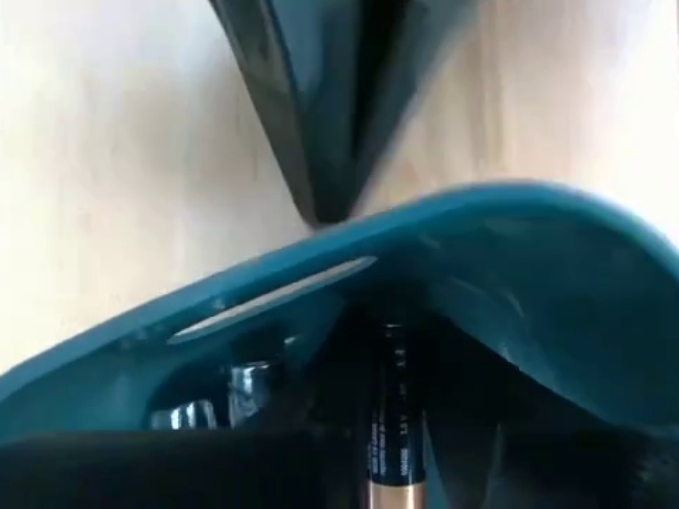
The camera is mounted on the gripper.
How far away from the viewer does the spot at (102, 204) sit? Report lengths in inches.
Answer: 4.3 inches.
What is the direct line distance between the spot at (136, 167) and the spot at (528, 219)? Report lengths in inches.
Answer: 3.7 inches.
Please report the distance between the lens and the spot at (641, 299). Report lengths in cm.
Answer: 10.9 centimeters.
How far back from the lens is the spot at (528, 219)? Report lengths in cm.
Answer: 10.9 centimeters.
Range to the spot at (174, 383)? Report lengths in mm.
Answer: 104 millimeters.
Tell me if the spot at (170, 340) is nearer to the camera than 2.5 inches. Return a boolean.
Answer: False
